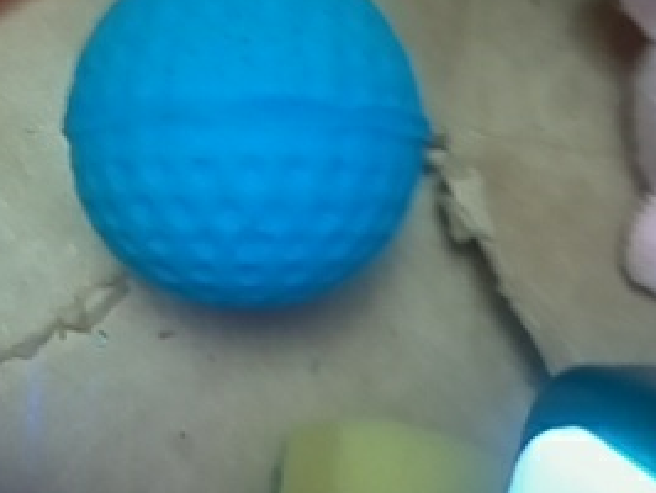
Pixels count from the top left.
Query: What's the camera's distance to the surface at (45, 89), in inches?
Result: Around 4.2 in
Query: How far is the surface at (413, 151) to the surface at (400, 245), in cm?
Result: Around 3.2 cm
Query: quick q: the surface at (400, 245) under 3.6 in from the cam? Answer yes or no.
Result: No
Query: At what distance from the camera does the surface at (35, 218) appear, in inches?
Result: Around 4.0 in
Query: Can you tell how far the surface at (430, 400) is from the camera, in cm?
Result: Around 11.3 cm
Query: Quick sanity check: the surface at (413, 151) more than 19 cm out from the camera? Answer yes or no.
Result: No
